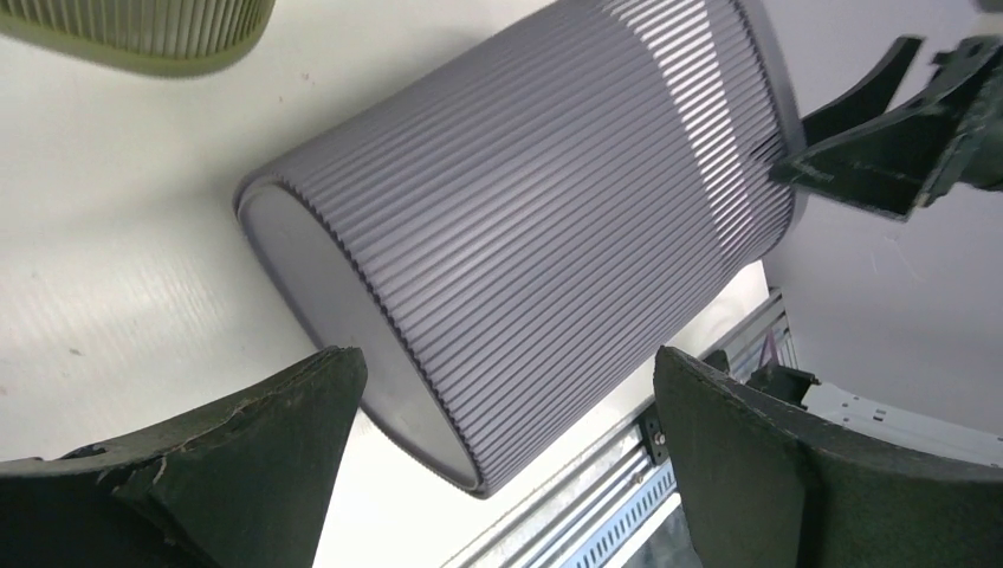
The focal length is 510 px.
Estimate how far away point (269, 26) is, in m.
0.364
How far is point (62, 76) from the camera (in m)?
0.298
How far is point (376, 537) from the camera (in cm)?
42.1
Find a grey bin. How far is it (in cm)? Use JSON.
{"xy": [499, 231], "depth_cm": 22.5}
